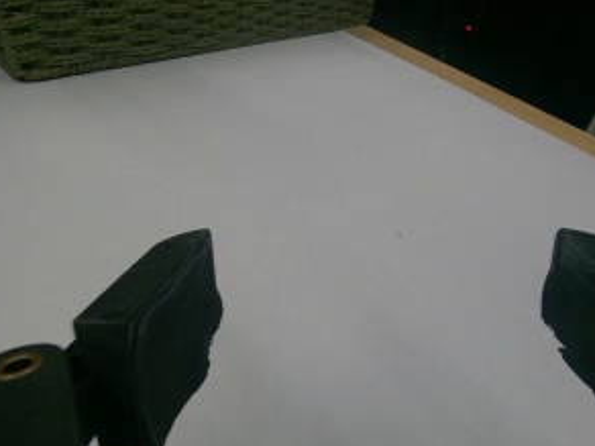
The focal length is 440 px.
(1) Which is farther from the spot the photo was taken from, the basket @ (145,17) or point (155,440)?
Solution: The basket @ (145,17).
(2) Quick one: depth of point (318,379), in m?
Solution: About 0.177 m.
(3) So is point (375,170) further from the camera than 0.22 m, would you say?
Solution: Yes.
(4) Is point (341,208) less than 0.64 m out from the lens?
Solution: Yes.
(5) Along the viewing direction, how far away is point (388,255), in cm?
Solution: About 23.4 cm.
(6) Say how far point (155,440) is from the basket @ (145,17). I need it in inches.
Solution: About 13.8 in.
